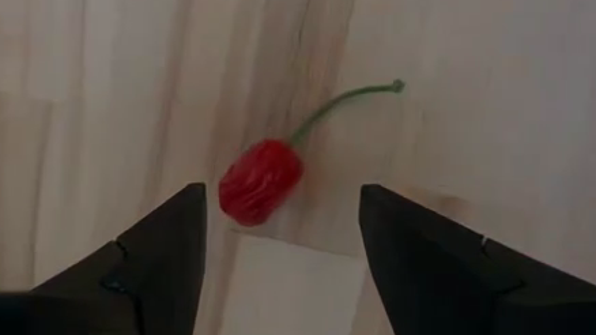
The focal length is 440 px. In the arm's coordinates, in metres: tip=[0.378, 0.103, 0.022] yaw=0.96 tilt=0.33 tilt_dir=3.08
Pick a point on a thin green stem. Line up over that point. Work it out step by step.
Thin green stem: pixel (346, 96)
Spot straight below the gripper: (289, 195)
Offset right in the picture ≈ 0.016 m
Offset up in the picture ≈ 0.028 m
Picture right, in the arm's axes = (cos(yaw), sin(yaw)) = (cos(0.96), sin(0.96)) = (0.574, 0.819)
Picture up, in the arm's axes = (-sin(yaw), cos(yaw)) = (-0.819, 0.574)
Move = offset right × picture right + offset up × picture up = 0.016 × (0.574, 0.819) + 0.028 × (-0.819, 0.574) = (-0.014, 0.029) m
New position = tip + move = (0.378, 0.103) + (-0.014, 0.029) = (0.364, 0.132) m
Distance to move = √((-0.014)² + 0.029²) = 0.032 m
Lined up before the move (within 0.02 m)? 0.032 ≥ 0.02, so no
